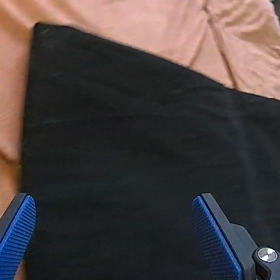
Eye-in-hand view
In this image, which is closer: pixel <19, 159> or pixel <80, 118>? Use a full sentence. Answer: Of the two, pixel <19, 159> and pixel <80, 118>, the one nearest the camera is pixel <19, 159>.
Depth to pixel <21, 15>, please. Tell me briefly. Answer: The camera depth at pixel <21, 15> is 209 mm.
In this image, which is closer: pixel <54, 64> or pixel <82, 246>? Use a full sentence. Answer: Of pixel <82, 246> and pixel <54, 64>, the one nearer the lens is pixel <82, 246>.
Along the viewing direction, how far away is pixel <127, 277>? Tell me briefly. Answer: Pixel <127, 277> lies at roughly 183 mm from the camera.
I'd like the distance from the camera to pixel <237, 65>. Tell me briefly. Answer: The photo places pixel <237, 65> at a depth of 427 mm.
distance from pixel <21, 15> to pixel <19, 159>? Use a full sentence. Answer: In the real scene, pixel <21, 15> and pixel <19, 159> are separated by 127 mm, point to point.
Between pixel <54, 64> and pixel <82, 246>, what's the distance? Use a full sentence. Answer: Measured in 3D, the distance from pixel <54, 64> to pixel <82, 246> is 134 mm.
